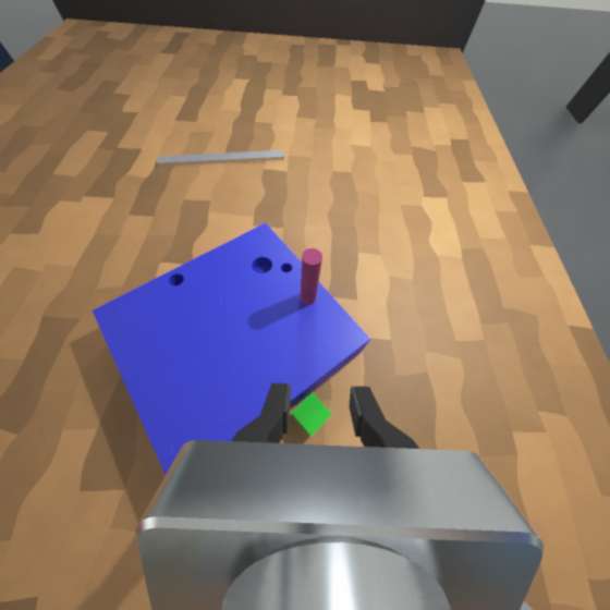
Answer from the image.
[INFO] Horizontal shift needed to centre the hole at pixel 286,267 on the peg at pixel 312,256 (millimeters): 44 millimeters
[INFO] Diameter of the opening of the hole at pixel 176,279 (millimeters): 16 millimeters
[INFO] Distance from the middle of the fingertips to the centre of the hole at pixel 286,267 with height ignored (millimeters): 150 millimeters
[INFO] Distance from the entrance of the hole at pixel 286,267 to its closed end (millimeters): 12 millimeters
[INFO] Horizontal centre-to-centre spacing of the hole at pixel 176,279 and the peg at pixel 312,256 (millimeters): 140 millimeters
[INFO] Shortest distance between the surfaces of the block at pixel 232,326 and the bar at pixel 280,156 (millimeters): 187 millimeters
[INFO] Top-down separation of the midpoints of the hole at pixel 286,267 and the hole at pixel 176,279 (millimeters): 117 millimeters
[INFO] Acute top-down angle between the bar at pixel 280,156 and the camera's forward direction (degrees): 78°
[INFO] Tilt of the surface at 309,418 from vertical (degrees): 90°
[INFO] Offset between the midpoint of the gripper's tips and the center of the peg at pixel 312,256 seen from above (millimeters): 110 millimeters
